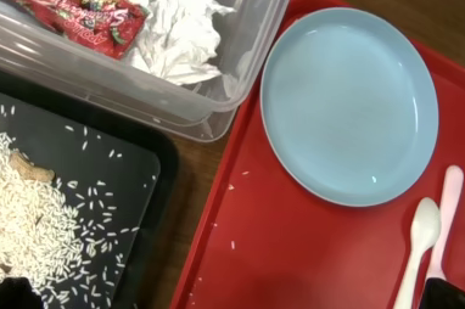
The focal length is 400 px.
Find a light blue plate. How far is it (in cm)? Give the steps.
Pixel: (347, 95)
Endpoints: (349, 9), (349, 204)
Apparent size = 204 − 9 = 195 px
Real size ≈ 18.7 cm
Depth = focal length × real size / apparent size = 400 × 18.7 / 195 = 38.4 cm
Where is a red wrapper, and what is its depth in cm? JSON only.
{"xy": [72, 4], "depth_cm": 30.1}
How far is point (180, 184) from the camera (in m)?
0.330
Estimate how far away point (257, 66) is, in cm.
25.0
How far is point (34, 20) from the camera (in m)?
0.297
